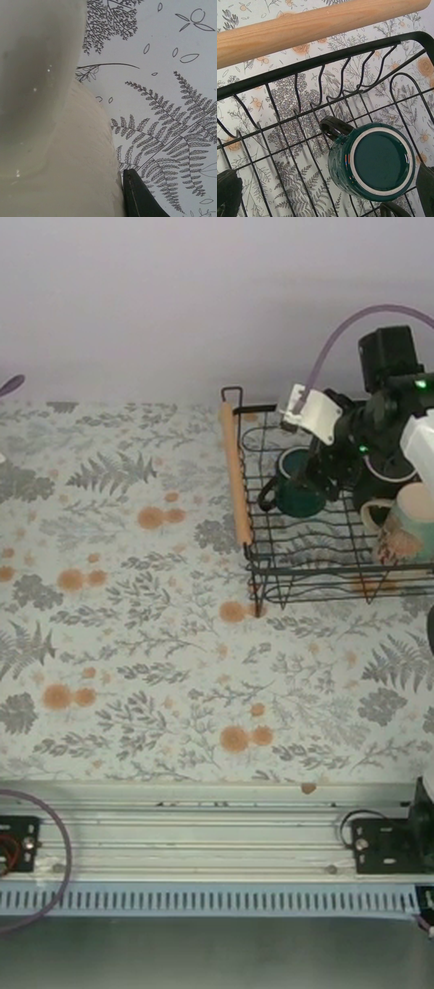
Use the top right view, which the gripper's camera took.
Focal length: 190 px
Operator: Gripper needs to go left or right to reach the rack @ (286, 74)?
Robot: left
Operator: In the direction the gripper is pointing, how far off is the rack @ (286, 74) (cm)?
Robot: 8.5
